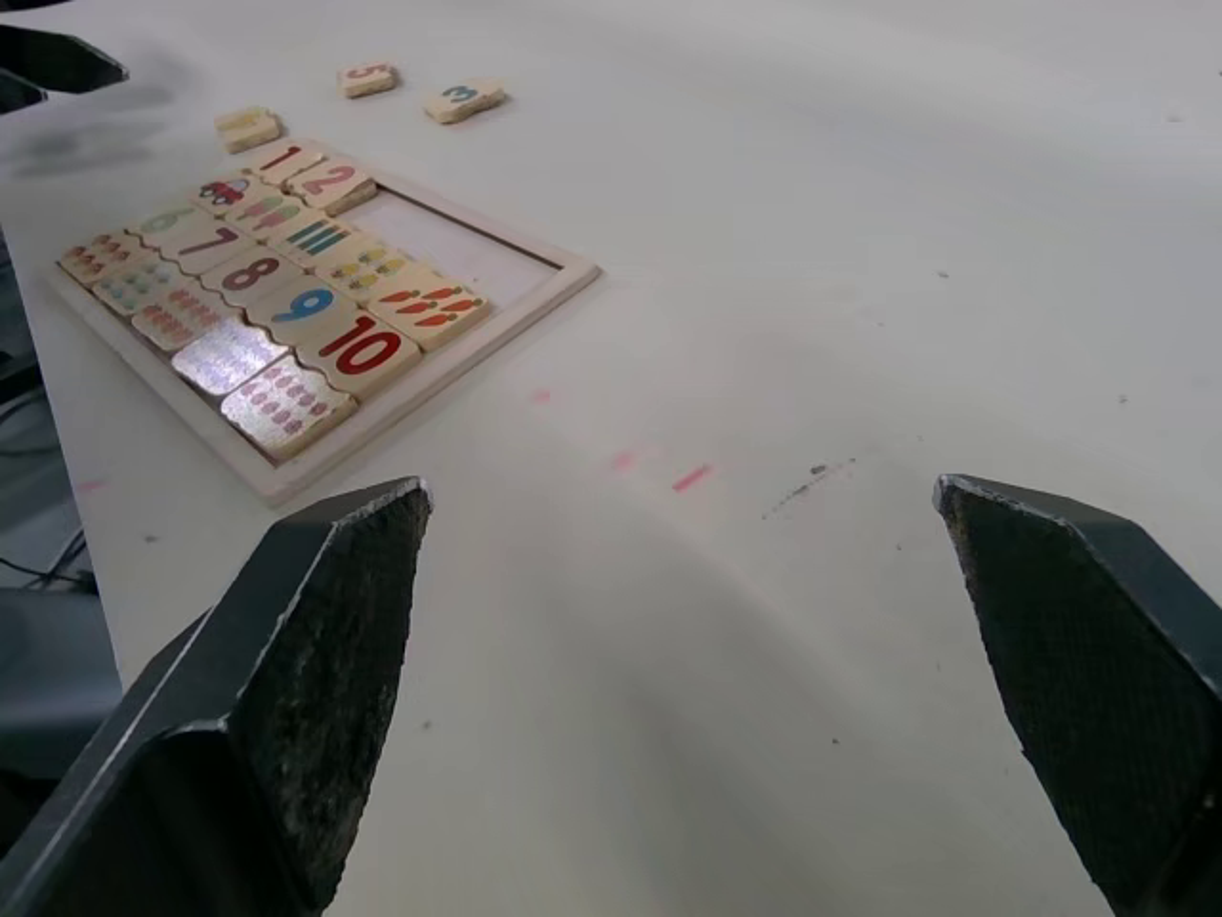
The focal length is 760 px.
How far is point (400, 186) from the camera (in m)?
0.315
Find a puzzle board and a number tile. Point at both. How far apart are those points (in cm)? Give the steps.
Puzzle board: pixel (291, 325), depth ≈ 24.8 cm
Number tile: pixel (287, 405), depth ≈ 21.9 cm
Difference in the image plane ≈ 3.0 cm
Depth difference = 24.8 − 21.9 = 2.9 cm
Total distance = √(difference in the image plane² + depth difference²) = √(3.0² + 2.9²) = 4.2 cm
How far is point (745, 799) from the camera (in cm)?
13.3
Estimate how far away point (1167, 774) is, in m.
0.061
